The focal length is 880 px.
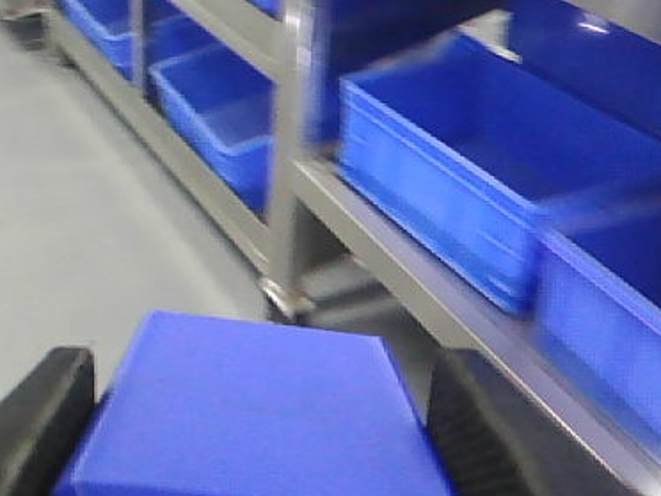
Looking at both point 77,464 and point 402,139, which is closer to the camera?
point 77,464

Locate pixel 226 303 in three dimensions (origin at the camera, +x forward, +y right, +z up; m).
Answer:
(1.723, -0.203, -0.108)

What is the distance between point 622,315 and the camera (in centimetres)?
96.4

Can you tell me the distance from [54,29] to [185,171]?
3.028 ft

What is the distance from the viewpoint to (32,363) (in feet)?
5.026

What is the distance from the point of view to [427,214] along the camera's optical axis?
1.256 m

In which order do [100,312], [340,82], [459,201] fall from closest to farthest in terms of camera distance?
[459,201] → [340,82] → [100,312]

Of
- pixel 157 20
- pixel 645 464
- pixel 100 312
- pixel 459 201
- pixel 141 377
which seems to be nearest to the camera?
pixel 141 377

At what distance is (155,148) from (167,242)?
0.872 ft

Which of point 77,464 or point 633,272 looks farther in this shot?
point 633,272

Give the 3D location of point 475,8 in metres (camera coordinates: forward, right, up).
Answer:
(1.594, 0.262, 0.435)

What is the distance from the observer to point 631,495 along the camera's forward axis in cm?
9.5

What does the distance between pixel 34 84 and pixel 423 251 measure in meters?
1.608

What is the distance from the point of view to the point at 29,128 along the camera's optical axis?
223.3 centimetres

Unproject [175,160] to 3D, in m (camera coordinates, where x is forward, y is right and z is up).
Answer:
(1.929, -0.345, 0.194)

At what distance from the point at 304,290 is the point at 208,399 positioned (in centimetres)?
149.8

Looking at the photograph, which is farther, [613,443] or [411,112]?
[411,112]

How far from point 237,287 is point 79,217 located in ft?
1.388

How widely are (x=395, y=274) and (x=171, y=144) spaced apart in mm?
864

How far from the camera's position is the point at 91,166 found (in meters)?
2.112

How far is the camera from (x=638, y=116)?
1.319 metres

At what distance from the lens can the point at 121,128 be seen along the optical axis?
227.8 centimetres

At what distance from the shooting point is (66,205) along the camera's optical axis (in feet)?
6.415
